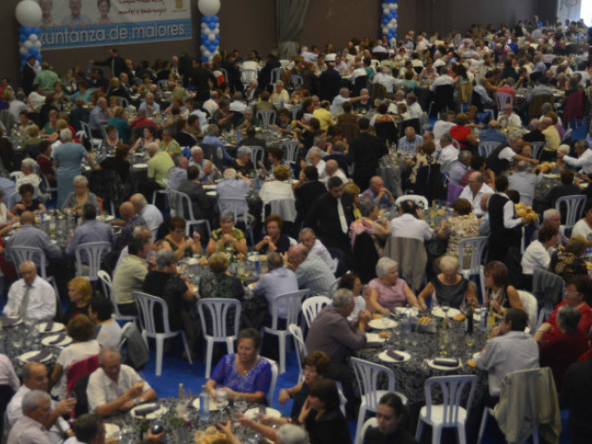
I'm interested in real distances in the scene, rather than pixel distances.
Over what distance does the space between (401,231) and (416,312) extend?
1684mm

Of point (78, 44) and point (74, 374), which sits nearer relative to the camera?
point (74, 374)

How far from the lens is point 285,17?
23781mm

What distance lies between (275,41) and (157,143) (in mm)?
13686

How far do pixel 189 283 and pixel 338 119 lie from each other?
5.85 metres

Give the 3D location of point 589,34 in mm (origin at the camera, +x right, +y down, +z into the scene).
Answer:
(9001, -5760, 27863)

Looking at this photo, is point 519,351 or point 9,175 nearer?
point 519,351

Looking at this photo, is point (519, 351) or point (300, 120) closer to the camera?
point (519, 351)

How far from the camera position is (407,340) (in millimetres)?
6463

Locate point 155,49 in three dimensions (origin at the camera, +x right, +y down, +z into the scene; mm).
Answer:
(-3345, -4096, 21030)

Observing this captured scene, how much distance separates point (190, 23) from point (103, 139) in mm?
8958

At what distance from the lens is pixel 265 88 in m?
18.9

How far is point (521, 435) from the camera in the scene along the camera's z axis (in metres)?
5.69

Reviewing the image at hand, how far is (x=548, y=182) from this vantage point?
34.4ft

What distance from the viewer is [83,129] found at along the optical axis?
13.7 meters

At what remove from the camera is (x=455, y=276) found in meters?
7.18

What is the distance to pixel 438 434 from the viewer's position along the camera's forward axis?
5.75m

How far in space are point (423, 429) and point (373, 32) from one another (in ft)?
74.5

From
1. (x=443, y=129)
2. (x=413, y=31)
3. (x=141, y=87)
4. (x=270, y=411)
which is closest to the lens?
(x=270, y=411)

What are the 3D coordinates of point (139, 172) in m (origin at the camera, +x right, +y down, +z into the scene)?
(-2.01, -0.63, 11.36)

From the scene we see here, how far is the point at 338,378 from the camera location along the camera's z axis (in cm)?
620

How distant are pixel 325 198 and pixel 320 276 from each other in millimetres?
1622

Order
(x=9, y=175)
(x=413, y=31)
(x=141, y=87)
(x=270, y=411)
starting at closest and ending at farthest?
(x=270, y=411)
(x=9, y=175)
(x=141, y=87)
(x=413, y=31)
